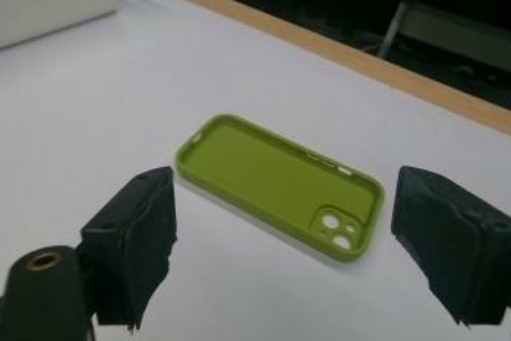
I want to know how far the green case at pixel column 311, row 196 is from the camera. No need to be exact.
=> 24 cm.
